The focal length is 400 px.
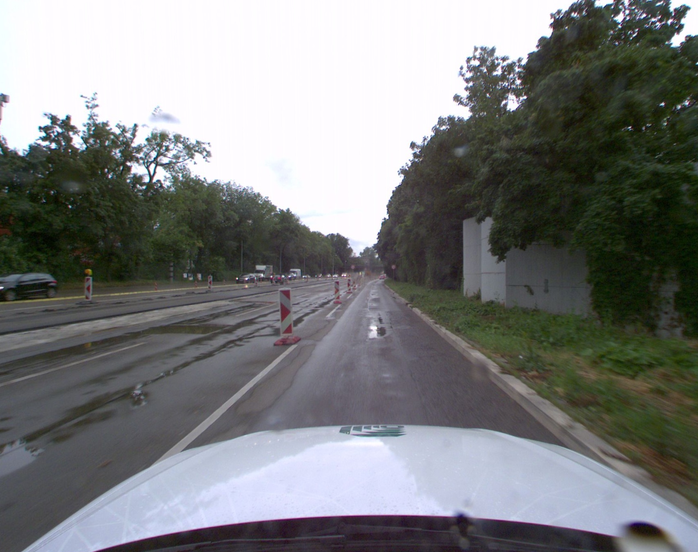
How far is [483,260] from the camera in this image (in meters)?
17.3

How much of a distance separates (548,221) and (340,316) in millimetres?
7952

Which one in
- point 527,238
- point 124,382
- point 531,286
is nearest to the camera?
point 124,382

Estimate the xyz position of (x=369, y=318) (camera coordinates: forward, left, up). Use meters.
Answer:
(14.48, -0.80, -1.53)

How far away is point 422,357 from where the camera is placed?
7488mm

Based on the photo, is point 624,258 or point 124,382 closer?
point 124,382

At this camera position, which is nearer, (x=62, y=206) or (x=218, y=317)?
(x=218, y=317)

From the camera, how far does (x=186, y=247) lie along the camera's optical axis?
48026mm

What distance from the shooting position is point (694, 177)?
8.84 meters

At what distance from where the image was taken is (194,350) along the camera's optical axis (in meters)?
8.41

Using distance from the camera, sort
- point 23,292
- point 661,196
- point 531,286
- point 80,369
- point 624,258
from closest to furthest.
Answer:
point 80,369
point 661,196
point 624,258
point 531,286
point 23,292

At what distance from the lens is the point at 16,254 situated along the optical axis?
89.9 feet

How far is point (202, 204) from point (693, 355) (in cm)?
5064

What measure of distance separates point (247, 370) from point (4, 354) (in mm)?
5166

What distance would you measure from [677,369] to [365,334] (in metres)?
6.71

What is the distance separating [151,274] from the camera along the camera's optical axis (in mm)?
46938

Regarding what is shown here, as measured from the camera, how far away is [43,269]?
28.7 m

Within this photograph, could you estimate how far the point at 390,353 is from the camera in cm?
794

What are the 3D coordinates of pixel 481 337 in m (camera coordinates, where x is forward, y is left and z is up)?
(8.22, -2.81, -1.28)

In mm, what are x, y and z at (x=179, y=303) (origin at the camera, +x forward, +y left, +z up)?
(20279, 8445, -1355)

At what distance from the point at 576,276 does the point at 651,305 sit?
12.2ft

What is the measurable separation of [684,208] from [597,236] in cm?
173

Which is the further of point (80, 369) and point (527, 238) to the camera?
point (527, 238)
